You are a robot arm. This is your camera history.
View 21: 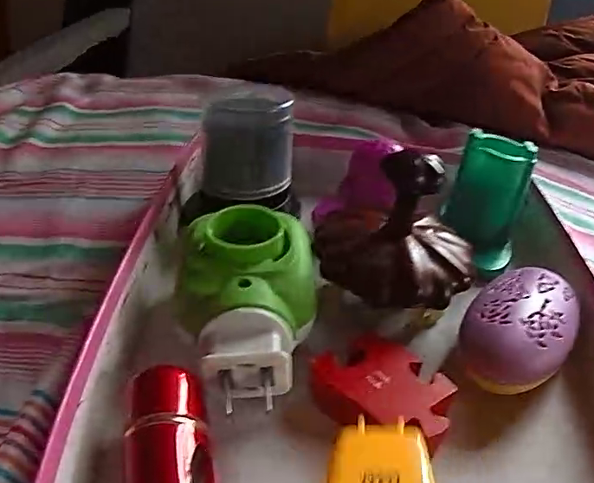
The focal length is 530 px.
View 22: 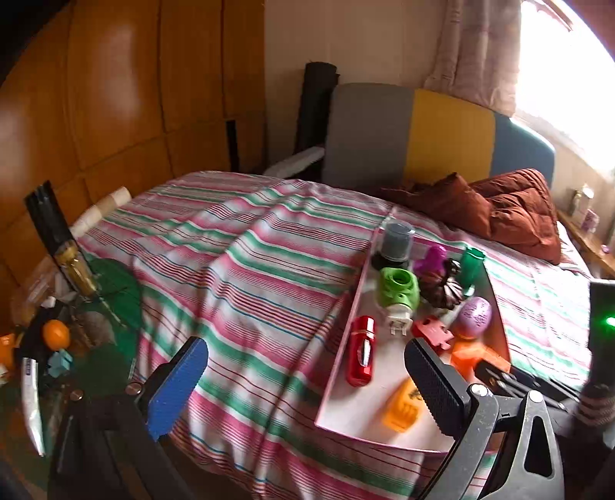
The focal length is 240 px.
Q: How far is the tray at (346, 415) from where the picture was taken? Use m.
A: It's about 0.18 m away.
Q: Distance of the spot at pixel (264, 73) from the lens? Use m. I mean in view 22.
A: Looks like 1.07 m.
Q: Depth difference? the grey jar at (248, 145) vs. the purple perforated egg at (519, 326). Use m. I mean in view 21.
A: The gap is 0.06 m.
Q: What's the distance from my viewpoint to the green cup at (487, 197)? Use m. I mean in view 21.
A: It's roughly 0.25 m from the lens.
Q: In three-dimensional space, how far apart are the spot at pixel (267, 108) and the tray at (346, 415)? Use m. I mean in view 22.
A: Best guess: 1.59 m.
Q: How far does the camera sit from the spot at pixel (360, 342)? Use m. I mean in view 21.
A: Roughly 0.18 m.
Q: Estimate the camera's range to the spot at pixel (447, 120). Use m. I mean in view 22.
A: The camera is 0.71 m from the spot at pixel (447, 120).
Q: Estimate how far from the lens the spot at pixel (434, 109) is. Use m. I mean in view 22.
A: Its depth is about 0.71 m.
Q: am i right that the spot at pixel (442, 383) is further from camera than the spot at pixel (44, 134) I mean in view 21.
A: nope
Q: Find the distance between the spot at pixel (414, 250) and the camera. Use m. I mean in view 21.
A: About 0.19 m.
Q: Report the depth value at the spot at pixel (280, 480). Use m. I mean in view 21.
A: 0.15 m or so.
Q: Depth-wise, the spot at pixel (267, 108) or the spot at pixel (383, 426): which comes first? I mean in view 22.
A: The spot at pixel (383, 426) is the nearer one.
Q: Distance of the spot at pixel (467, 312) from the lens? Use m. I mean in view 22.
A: It's roughly 0.23 m from the lens.
